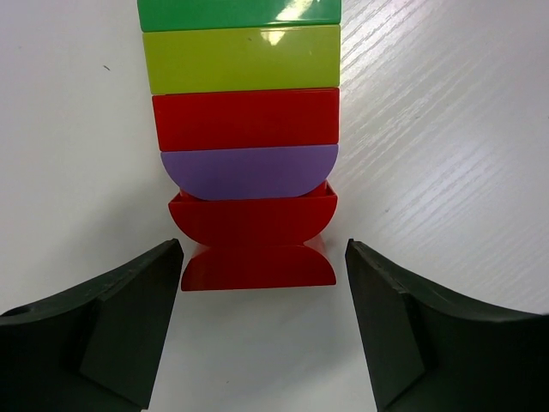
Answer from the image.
A lid slides in horizontally and hides the yellow-green brick located at column 256, row 57 only after hiding the green brick located at column 159, row 15. From which side of the image does it enter: left or right?
=> left
If someone blew on the green brick located at column 159, row 15 from the side facing away from the middle of the photo, which way would it drift in the image, left or right?
=> right
